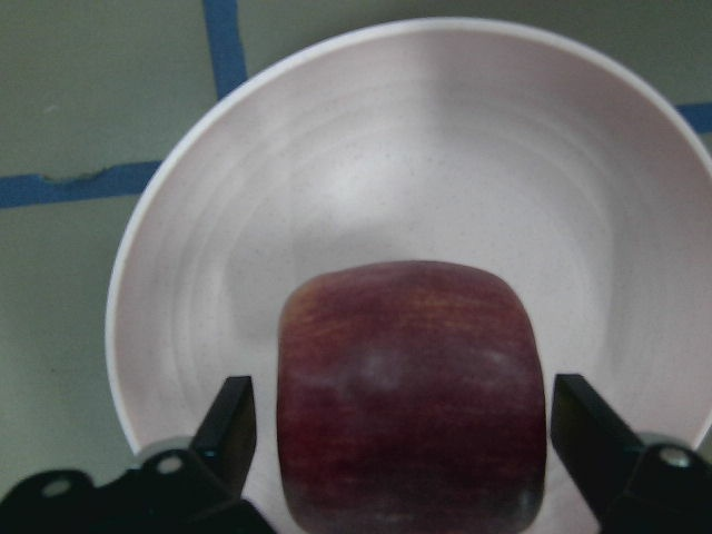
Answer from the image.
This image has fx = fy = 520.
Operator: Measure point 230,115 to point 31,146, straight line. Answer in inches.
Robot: 2.8 in or so.
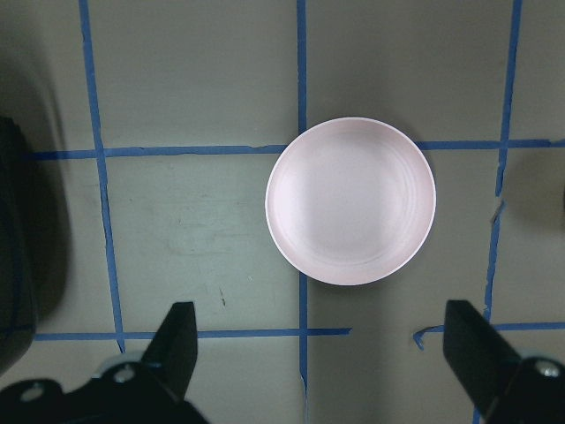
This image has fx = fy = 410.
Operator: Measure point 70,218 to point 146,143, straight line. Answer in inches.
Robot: 5.2 in or so.
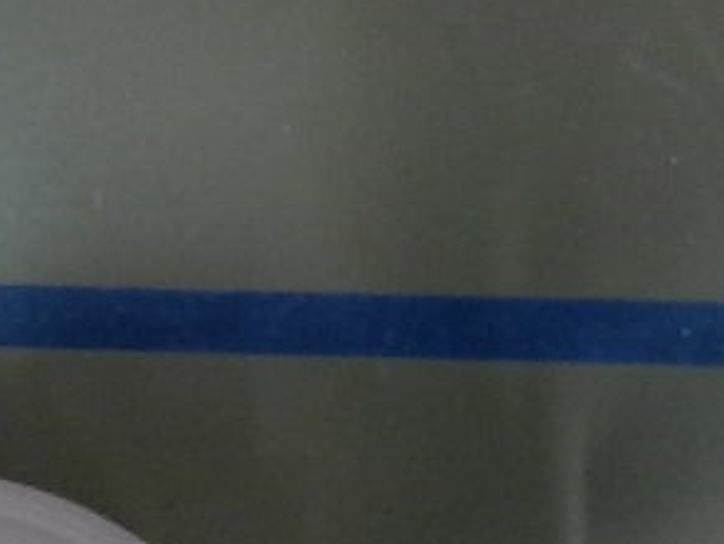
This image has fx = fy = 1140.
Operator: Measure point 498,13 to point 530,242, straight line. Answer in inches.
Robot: 1.3 in or so.
